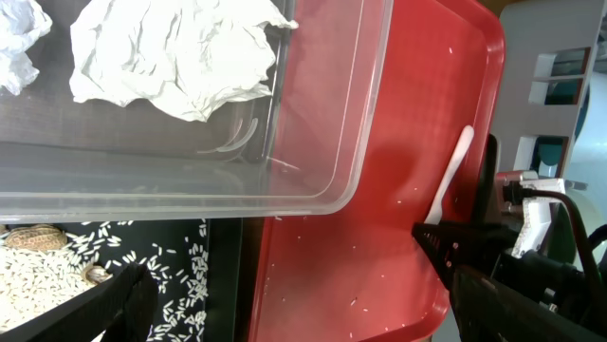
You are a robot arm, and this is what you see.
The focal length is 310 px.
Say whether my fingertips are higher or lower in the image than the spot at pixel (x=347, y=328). Higher.
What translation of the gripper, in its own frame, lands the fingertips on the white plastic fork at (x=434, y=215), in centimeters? Right by 16.0 centimetres / down by 14.1 centimetres / forward by 24.4 centimetres.
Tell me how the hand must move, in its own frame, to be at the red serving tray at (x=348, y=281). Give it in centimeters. Right by 4.7 centimetres / down by 17.3 centimetres / forward by 16.8 centimetres.
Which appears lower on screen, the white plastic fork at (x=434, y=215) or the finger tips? The finger tips.
